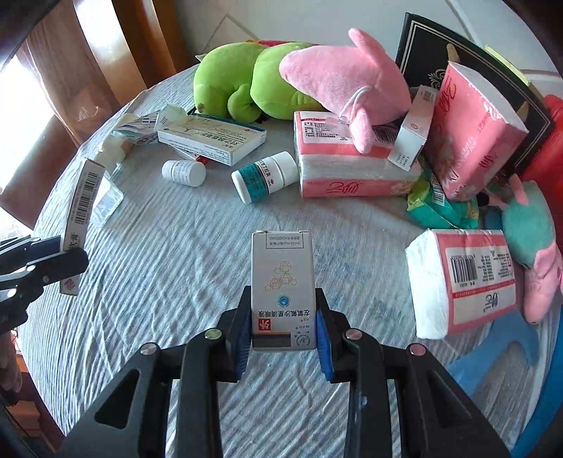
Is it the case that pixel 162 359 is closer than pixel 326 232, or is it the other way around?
pixel 162 359

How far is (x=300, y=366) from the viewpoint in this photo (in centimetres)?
15.5

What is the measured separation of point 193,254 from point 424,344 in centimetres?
23.7

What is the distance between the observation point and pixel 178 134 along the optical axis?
0.694ft

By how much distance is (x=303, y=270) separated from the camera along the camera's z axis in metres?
0.106

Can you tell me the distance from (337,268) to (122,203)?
275 millimetres

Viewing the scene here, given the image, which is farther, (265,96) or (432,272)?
(265,96)

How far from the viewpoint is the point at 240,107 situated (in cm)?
23.6

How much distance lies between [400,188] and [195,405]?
0.226m

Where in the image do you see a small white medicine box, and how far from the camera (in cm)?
(282, 282), 10.4 cm

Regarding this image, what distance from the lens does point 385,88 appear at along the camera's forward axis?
0.122 meters

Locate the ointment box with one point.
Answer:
(82, 208)

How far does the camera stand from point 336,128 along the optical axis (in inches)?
7.09

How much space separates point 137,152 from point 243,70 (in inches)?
8.02

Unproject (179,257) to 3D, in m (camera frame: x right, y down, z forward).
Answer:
(-0.100, 0.018, 0.197)

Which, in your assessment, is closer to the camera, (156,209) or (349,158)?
(349,158)

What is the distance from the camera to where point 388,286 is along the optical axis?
0.576 feet

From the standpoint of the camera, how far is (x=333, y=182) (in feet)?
0.607

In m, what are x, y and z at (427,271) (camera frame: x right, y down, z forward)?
(0.120, 0.026, 0.148)
